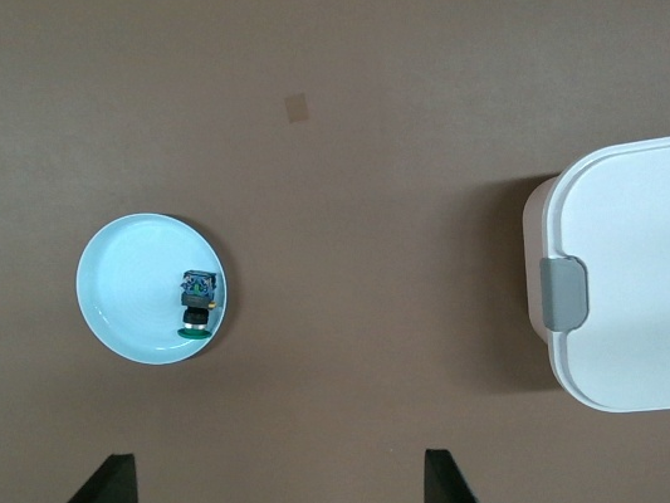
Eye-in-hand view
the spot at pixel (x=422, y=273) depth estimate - 581 mm
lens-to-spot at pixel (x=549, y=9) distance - 542 mm
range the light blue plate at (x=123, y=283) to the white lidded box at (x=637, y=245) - 545 mm
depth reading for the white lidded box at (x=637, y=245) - 419 mm
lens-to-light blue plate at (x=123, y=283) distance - 589 mm
